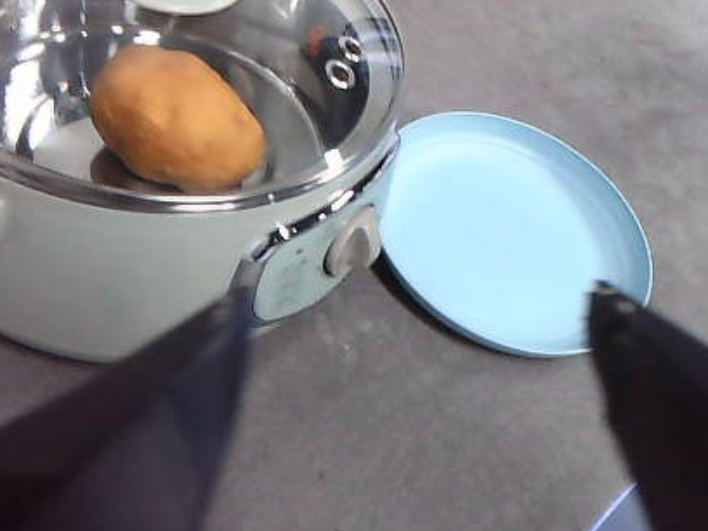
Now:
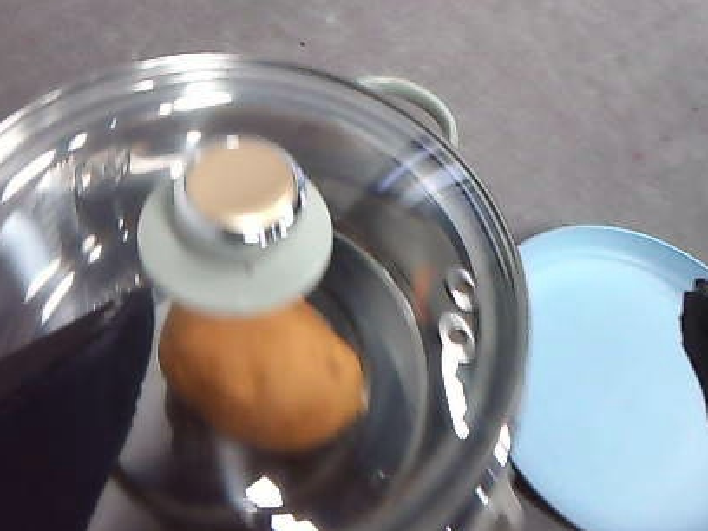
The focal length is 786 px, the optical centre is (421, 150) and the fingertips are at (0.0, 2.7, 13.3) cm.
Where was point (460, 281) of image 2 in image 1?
[346, 45]
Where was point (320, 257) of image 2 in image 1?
out of view
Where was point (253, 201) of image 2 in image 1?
out of view
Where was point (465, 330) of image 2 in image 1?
[347, 70]
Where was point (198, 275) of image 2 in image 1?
out of view
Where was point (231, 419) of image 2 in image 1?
[145, 144]
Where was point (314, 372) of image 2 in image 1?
[221, 117]
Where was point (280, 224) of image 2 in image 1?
out of view
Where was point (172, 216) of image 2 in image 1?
out of view
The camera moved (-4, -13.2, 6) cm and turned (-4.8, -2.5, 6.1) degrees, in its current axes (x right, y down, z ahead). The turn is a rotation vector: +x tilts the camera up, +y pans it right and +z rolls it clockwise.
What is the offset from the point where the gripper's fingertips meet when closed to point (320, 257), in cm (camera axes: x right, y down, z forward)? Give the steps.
In image 1: out of view, so can't triangulate
Depth ≈ 29.6 cm
Right of the camera = (x − centre x) × depth ÷ focal length = (320 − 421) × 29.6 ÷ 786 = -3.8 cm
Down from the camera = (y − centre y) × depth ÷ focal length = (257 − 150) × 29.6 ÷ 786 = 4.0 cm
From the fingertips = (right, down, depth) − fingertips = (-3.8, 4.0, 29.6) − (0.0, 2.7, 13.3) = (-3.8, 1.3, 16.3) cm
Is that point where the fingertips would close? no
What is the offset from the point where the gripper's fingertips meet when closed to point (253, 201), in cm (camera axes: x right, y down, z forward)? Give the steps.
In image 1: out of view, so can't triangulate
Depth ≈ 27.9 cm
Right of the camera = (x − centre x) × depth ÷ focal length = (253 − 421) × 27.9 ÷ 786 = -6.0 cm
Down from the camera = (y − centre y) × depth ÷ focal length = (201 − 150) × 27.9 ÷ 786 = 1.8 cm
From the fingertips = (right, down, depth) − fingertips = (-6.0, 1.8, 27.9) − (0.0, 2.7, 13.3) = (-6.0, -0.9, 14.6) cm
Is that point where the fingertips would close? no
